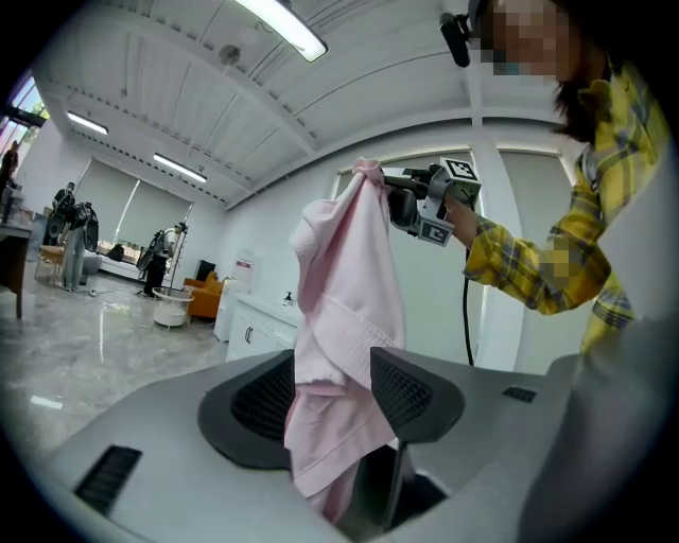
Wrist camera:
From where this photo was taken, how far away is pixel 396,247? 1310 millimetres
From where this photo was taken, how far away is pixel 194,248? 3434 millimetres
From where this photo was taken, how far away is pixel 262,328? 1010 millimetres
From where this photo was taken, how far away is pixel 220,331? 1841 millimetres
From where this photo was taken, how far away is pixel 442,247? 1095 millimetres
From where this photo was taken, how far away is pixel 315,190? 1906 millimetres
